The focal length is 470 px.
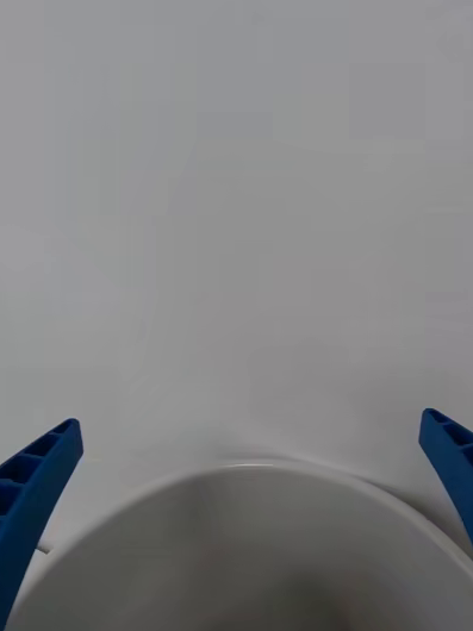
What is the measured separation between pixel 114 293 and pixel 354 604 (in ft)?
0.673

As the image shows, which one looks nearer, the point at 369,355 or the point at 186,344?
the point at 369,355

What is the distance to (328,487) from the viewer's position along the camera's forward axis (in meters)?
0.230

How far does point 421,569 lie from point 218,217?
0.178 m

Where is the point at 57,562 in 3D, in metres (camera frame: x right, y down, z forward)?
(-0.079, 0.109, 0.212)

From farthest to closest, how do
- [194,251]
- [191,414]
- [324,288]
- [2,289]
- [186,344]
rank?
[2,289], [191,414], [186,344], [194,251], [324,288]

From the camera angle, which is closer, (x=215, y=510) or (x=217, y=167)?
(x=217, y=167)

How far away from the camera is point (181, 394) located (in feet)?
0.854

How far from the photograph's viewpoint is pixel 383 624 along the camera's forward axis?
236mm

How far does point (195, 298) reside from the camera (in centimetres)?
22.5

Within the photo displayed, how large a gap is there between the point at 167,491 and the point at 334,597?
10.8 cm

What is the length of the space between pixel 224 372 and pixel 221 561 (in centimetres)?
10.7

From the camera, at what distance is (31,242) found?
0.259m

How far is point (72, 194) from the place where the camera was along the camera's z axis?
237 mm

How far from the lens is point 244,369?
0.230m

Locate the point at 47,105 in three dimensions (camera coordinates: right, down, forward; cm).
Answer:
(-9.2, -10.3, 22.5)

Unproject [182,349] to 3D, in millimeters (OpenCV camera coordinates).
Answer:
(-27, 17, 243)

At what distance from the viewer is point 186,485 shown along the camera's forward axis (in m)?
0.241

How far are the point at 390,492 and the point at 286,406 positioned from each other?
6.5cm

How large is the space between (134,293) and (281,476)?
4.70 inches

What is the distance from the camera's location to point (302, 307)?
0.666ft

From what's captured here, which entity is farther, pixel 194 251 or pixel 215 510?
pixel 215 510

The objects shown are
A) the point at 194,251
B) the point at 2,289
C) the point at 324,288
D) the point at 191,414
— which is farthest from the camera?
the point at 2,289
